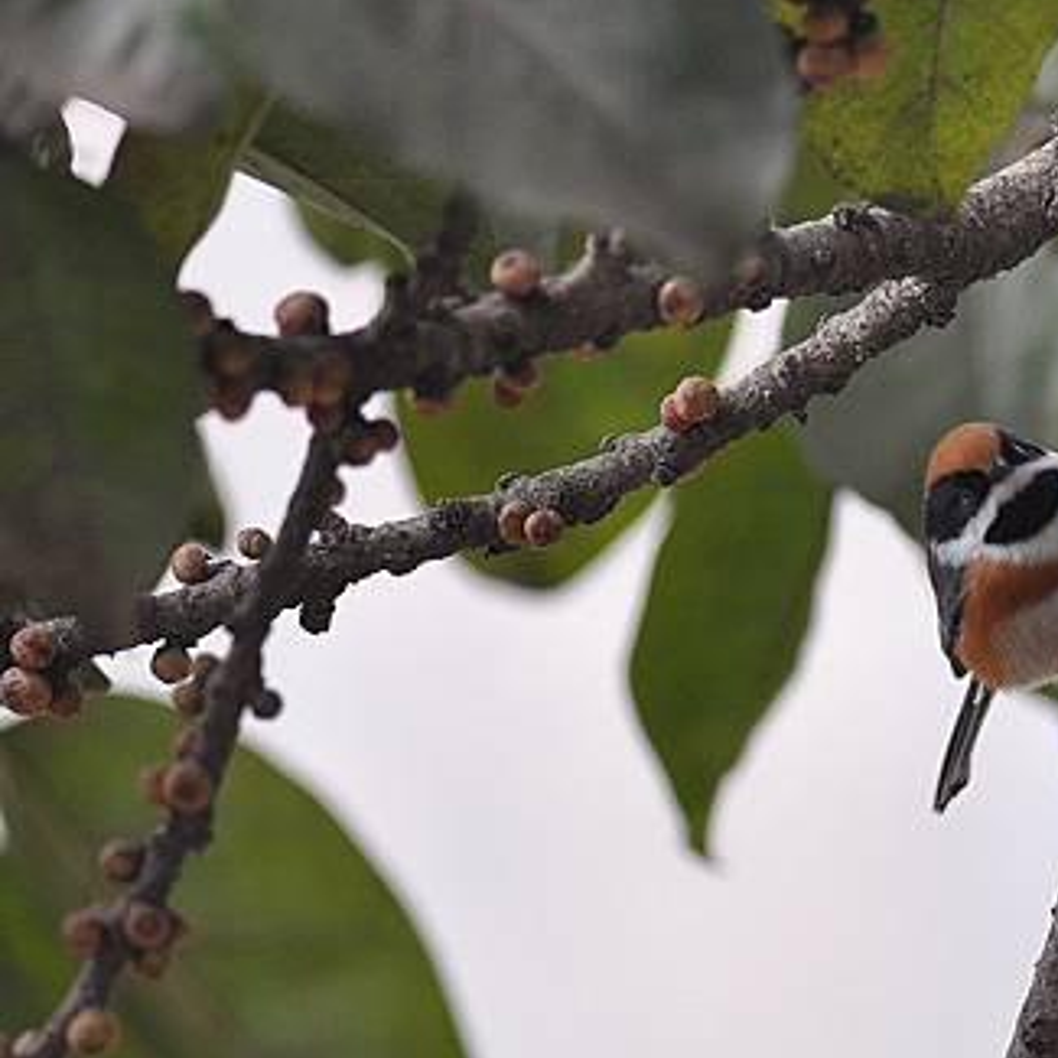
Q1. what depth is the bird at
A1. It's roughly 918 mm from the lens.

